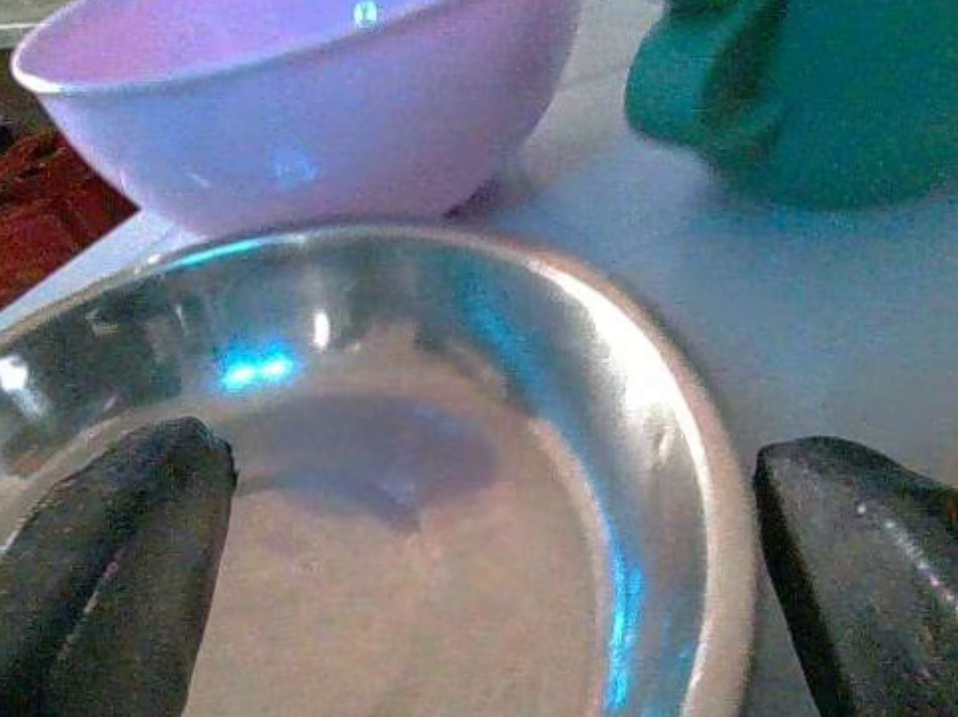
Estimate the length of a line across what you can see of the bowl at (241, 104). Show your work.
Physical span ≈ 11.5 cm
Endpoints: (44, 104), (546, 104)
Apparent span = 546 − 44 = 502 px
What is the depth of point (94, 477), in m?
0.080
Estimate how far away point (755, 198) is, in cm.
18.4
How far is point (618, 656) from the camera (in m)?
0.108
